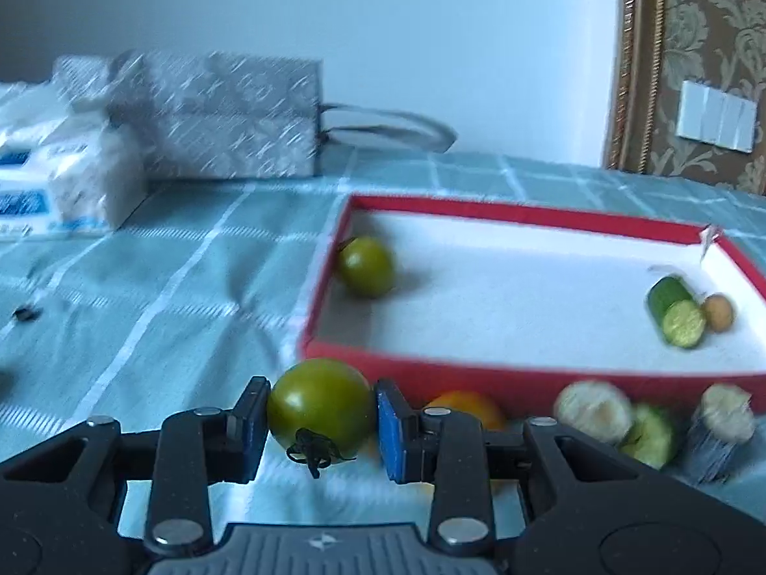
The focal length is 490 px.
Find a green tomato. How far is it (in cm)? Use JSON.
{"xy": [364, 265], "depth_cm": 27.6}
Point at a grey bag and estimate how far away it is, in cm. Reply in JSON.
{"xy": [216, 116], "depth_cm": 45.5}
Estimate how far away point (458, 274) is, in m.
0.311
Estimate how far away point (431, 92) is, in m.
0.692
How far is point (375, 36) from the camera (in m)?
0.664
